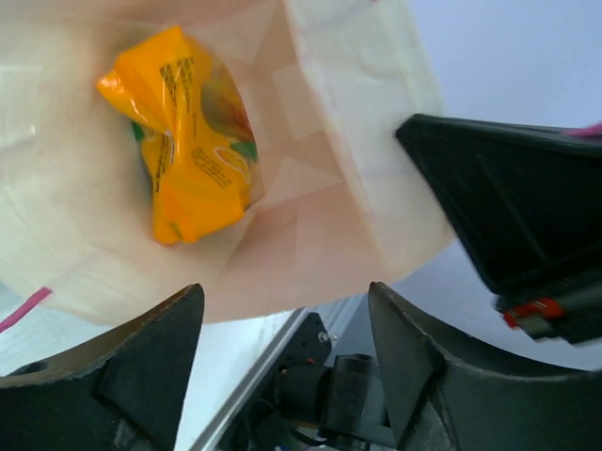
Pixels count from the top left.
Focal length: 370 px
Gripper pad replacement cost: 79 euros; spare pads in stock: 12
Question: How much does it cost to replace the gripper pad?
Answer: 79 euros

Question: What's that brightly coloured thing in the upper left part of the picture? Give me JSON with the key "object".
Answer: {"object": "orange packet"}

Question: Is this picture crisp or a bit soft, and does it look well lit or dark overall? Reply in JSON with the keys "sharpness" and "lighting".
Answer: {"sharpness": "a bit soft", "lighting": "well lit"}

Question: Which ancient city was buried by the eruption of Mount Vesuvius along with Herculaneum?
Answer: Pompeii was buried along with Herculaneum.

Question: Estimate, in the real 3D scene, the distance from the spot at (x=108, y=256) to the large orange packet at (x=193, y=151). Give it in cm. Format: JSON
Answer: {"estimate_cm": 8.9}

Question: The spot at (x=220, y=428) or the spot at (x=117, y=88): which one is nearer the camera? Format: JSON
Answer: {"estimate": "spot at (x=117, y=88)"}

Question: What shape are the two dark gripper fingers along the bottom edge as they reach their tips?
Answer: Tapered, with blunt tips

